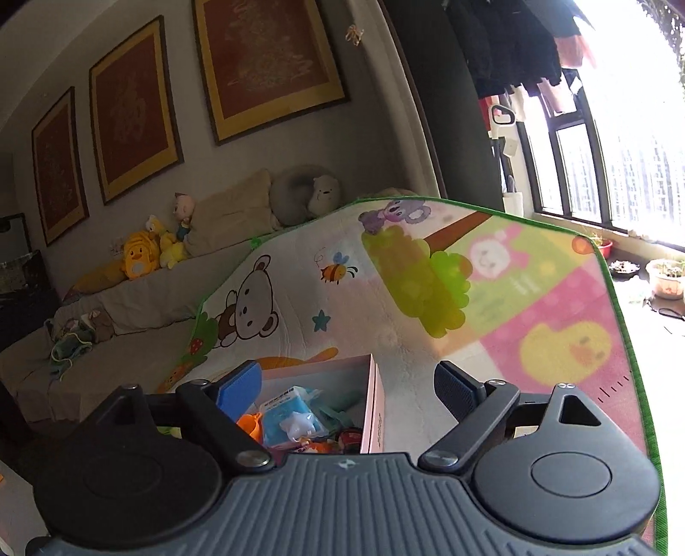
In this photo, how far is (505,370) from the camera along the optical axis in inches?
14.31

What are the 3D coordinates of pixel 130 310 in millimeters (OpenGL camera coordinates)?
(-1184, -123, -1459)

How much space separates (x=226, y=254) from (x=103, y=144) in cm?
128.7

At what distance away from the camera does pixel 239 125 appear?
136.8 centimetres

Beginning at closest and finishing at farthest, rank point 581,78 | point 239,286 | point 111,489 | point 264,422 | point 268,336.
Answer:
point 111,489
point 264,422
point 268,336
point 239,286
point 581,78

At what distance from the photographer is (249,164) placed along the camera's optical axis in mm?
1431

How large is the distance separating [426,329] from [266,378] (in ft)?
0.863

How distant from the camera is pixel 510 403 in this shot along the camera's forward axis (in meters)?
0.076

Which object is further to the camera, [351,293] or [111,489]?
[351,293]

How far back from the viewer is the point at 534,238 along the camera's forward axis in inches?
18.52

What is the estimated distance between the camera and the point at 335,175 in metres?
1.404

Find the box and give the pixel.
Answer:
(372, 410)

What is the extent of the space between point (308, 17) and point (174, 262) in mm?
1410

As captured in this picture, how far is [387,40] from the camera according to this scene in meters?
0.752

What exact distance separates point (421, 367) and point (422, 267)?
0.190 m

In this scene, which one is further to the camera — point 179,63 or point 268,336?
point 179,63

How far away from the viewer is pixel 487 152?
1034 millimetres

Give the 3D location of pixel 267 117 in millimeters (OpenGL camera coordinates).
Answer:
(-380, 822, -1348)
